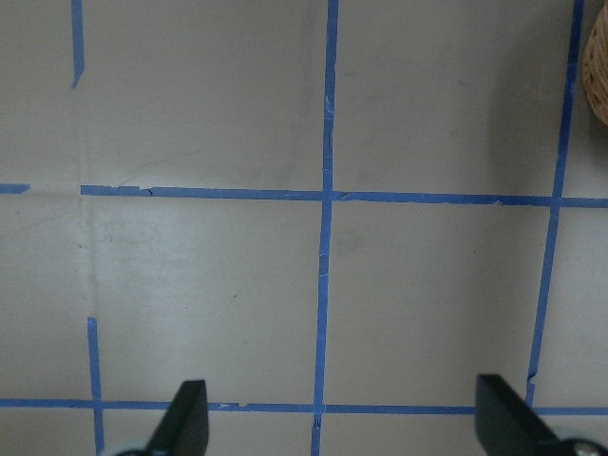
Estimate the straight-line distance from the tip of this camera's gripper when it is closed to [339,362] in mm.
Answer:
334

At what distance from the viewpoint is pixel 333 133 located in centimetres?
43.5

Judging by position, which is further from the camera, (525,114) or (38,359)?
(38,359)

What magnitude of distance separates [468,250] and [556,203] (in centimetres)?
10.0

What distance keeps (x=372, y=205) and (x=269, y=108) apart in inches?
5.54

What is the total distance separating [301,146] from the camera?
0.437 m

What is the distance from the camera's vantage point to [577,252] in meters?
0.462

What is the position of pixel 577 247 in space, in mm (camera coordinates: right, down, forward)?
(284, 20, 461)

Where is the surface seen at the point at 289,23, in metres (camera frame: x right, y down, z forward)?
(-0.016, -0.193, 0.416)

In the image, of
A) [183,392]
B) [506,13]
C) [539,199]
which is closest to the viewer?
[183,392]

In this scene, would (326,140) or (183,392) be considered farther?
(326,140)

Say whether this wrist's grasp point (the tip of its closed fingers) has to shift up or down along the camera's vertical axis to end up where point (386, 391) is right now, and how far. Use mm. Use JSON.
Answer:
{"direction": "down", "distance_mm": 124}

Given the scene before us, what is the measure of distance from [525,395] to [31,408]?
550 mm

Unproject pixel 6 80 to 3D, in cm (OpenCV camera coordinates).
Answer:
(-28.9, -14.2, 42.2)

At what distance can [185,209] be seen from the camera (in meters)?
0.447

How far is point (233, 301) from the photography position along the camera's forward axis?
466mm

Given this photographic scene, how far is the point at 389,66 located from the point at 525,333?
31.7 cm

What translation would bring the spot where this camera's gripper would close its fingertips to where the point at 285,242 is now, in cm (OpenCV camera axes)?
(-3.3, -4.3, 29.5)

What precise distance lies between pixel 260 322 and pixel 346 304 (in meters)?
0.093

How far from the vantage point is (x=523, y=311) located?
473mm

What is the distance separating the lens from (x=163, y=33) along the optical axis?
16.37 inches

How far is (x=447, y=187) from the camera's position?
44.7 cm

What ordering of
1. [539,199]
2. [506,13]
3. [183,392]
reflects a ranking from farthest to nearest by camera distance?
[539,199] → [506,13] → [183,392]

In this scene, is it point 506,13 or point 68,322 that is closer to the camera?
point 506,13

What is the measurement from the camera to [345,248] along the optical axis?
0.457 meters

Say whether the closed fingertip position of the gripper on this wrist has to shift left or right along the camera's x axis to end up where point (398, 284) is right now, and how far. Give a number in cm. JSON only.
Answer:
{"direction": "right", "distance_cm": 8.6}

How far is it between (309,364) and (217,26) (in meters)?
0.355
